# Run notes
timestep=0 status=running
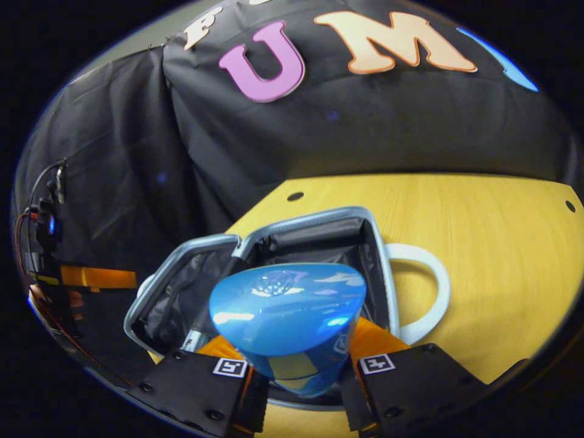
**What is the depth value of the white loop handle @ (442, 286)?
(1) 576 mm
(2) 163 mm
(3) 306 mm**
(2)

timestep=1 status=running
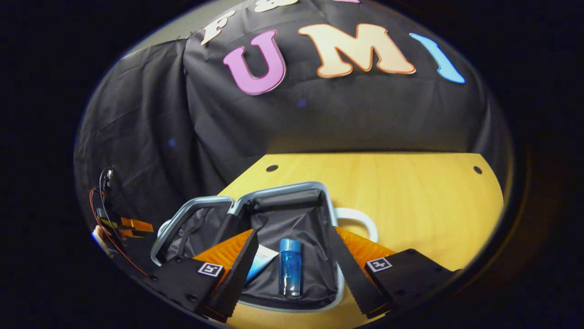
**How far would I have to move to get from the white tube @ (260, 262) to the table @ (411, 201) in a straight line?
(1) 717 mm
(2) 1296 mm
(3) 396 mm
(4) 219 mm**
(3)

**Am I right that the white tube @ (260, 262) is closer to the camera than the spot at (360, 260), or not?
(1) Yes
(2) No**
(2)

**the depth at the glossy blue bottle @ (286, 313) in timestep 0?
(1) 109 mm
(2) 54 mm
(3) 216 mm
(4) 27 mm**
(2)

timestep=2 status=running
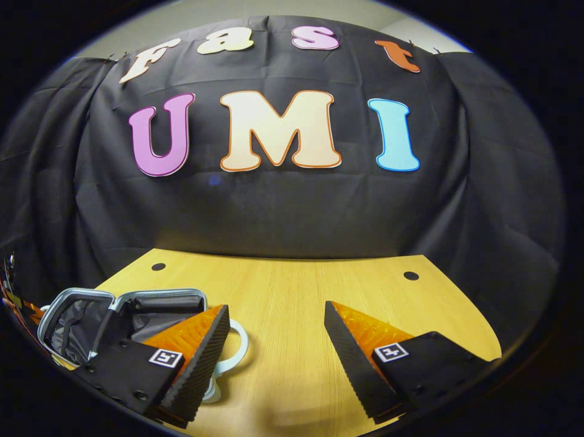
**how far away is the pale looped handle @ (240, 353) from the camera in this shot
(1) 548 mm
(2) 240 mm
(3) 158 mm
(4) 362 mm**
(2)

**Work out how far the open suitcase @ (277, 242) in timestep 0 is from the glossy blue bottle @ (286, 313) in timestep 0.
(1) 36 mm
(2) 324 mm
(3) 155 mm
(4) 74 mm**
(2)

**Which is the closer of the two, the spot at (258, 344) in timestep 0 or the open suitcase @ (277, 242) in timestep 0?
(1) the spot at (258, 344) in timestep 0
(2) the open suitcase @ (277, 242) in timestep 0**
(1)

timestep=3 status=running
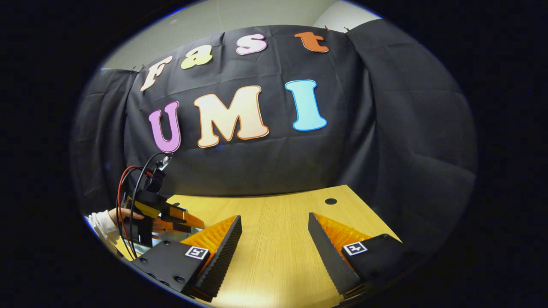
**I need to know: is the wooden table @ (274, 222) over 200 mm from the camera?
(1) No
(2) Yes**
(2)

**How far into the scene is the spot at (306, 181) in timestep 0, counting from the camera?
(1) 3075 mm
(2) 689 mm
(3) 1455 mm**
(2)

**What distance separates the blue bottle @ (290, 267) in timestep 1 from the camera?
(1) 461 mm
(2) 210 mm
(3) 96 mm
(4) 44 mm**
(2)

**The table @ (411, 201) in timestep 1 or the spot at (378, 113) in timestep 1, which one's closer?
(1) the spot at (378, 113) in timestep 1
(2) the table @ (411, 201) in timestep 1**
(2)

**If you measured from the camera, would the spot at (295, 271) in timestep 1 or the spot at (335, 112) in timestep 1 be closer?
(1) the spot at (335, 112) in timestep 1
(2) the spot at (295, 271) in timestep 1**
(2)

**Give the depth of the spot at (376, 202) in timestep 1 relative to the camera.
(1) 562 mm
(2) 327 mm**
(2)

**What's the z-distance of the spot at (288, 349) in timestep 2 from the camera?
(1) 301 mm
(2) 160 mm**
(1)

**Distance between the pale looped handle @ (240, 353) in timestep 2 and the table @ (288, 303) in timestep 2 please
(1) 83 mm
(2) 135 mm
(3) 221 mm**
(3)

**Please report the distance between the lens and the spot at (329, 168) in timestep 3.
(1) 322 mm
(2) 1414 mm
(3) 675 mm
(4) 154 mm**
(3)

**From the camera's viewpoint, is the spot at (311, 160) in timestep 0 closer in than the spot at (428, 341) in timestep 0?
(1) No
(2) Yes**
(1)

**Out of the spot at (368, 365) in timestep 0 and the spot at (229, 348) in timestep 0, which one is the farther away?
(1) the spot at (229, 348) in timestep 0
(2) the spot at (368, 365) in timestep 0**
(1)

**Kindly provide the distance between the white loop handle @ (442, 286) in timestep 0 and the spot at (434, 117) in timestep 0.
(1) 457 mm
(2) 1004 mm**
(1)

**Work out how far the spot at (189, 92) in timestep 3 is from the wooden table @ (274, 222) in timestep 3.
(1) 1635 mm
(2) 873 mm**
(2)

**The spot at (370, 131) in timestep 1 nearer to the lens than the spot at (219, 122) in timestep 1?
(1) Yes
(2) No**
(1)

